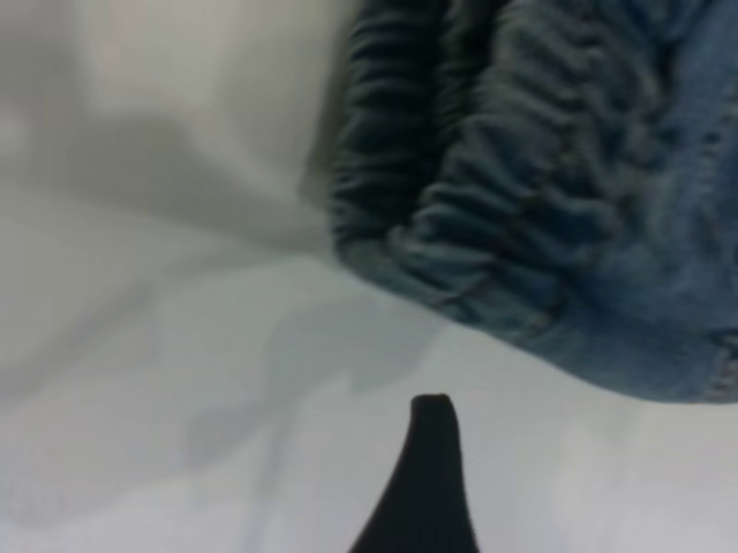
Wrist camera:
- For this photo, is the spot at pixel (10, 225) or the spot at pixel (661, 430) closer to the camera? Answer in a sentence.
- In this photo, of the spot at pixel (10, 225) and the spot at pixel (661, 430), the one closer to the camera is the spot at pixel (10, 225).
- For this photo, is the spot at pixel (599, 529) or the spot at pixel (5, 461) closer to the camera? Answer in a sentence.
- In this photo, of the spot at pixel (599, 529) and the spot at pixel (5, 461), the one closer to the camera is the spot at pixel (5, 461).
- For this photo, is the spot at pixel (489, 524) or the spot at pixel (419, 479) closer to the camera? Answer in a sentence.
- In this photo, of the spot at pixel (489, 524) and the spot at pixel (419, 479), the one closer to the camera is the spot at pixel (419, 479).
- What's the distance to the spot at pixel (564, 493) from the camera position? Answer in a sentence.
- The spot at pixel (564, 493) appears at a camera distance of 0.206 m.
